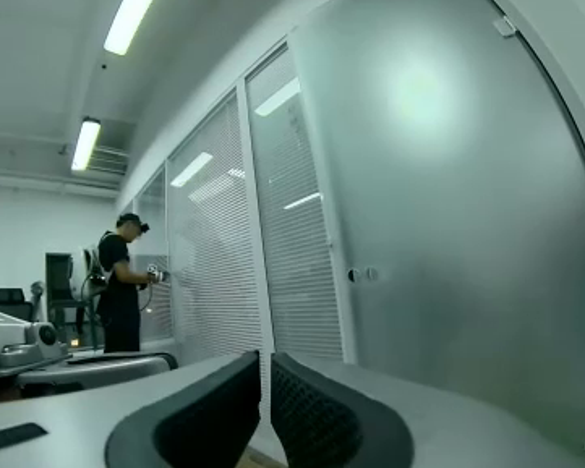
Report the depth value at the spot at pixel (135, 149).
The spot at pixel (135, 149) sits about 3078 mm away.
Along the viewing direction, how far away is the spot at pixel (292, 31)?
The spot at pixel (292, 31) sits about 1132 mm away.
camera to the spot at pixel (389, 242) longer than camera to the spot at pixel (102, 196)? (yes/no)
No.
How far away from the viewer does the spot at pixel (42, 180) sit?
2904 mm, roughly.
At what distance from the camera does the spot at pixel (401, 353) appear?
778 mm.
